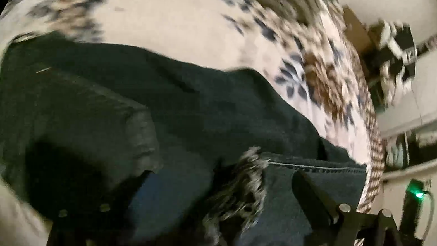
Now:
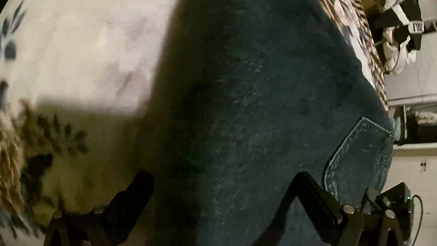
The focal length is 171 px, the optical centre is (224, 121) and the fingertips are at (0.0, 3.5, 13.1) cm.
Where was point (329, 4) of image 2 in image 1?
[339, 93]
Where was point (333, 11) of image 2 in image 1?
[341, 97]
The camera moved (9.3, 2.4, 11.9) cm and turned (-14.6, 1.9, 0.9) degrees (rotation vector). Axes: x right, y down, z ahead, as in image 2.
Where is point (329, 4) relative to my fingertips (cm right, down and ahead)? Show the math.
Match in image 1: (339, 93)
Lens distortion: too large to triangulate
Depth ≈ 16.5 cm
Right of the camera ≈ 14.8 cm
Down from the camera ≈ -16.5 cm
Offset = (right, down, depth) − fingertips = (14.8, -16.5, 16.5) − (0.0, 3.5, 13.1) = (14.8, -20.0, 3.4) cm
Between the fingers? no
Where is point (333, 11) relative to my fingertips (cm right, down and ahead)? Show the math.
Match in image 1: (341, 97)
Lens distortion: too large to triangulate
Depth ≈ 16.8 cm
Right of the camera ≈ 15.5 cm
Down from the camera ≈ -15.6 cm
Offset = (right, down, depth) − fingertips = (15.5, -15.6, 16.8) − (0.0, 3.5, 13.1) = (15.5, -19.1, 3.7) cm
Between the fingers? no
